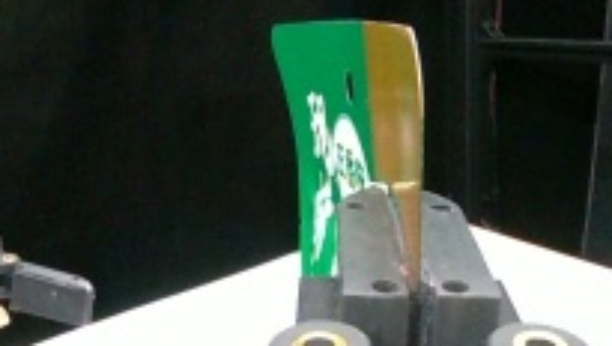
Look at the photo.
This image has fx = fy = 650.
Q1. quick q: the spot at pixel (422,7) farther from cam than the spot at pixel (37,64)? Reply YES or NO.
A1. YES

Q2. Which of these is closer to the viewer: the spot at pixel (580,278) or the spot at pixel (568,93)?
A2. the spot at pixel (580,278)

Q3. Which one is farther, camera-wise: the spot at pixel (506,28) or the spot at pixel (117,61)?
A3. the spot at pixel (506,28)

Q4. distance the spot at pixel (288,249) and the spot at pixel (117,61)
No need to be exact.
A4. approx. 0.5 meters

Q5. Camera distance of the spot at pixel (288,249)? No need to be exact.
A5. approx. 1.4 meters

